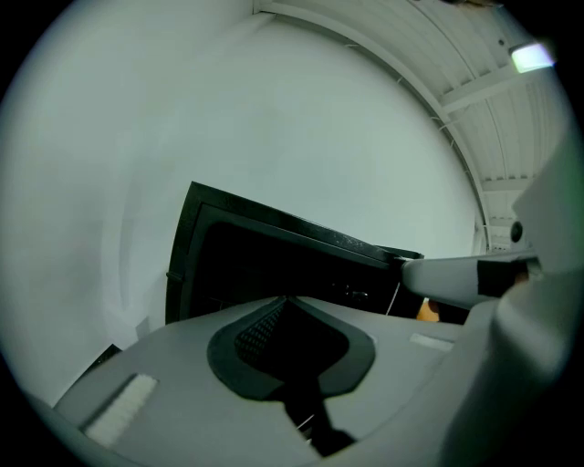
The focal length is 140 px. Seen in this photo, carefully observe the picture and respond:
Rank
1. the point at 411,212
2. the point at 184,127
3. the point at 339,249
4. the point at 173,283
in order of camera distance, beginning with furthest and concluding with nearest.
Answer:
the point at 411,212, the point at 184,127, the point at 339,249, the point at 173,283

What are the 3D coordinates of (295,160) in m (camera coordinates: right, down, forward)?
(0.017, -0.312, 0.558)

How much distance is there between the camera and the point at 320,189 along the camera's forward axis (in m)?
0.596

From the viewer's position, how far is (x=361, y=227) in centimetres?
66.0

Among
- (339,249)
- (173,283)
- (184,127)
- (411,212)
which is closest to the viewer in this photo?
(173,283)

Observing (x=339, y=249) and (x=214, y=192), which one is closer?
(x=214, y=192)

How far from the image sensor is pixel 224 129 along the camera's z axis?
46.8cm

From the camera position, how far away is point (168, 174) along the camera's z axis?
1.389ft

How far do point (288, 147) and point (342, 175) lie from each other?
11.25 inches

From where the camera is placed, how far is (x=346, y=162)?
616 millimetres

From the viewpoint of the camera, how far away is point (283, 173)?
551 millimetres

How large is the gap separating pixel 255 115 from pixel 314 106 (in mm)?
309

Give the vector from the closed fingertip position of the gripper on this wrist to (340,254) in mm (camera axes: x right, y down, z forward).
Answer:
(63, -23, 81)

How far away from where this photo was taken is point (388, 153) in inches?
26.79

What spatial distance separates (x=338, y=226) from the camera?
2.064 ft

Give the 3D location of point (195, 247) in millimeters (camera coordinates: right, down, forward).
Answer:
(-109, 17, 138)

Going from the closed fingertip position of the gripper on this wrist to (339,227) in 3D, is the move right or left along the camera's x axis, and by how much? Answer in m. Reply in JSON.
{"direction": "right", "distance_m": 0.222}

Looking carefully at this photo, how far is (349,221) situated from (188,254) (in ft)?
2.141

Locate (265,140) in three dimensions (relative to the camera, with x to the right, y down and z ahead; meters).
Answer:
(-0.108, -0.397, 0.518)

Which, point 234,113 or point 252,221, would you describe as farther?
point 234,113

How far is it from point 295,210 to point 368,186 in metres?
0.426

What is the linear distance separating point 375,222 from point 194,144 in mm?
939

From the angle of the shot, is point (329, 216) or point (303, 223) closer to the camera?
point (303, 223)

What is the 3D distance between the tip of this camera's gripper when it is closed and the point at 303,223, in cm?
8.7

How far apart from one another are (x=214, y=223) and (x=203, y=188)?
4.1 cm

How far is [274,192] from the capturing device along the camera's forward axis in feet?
1.802
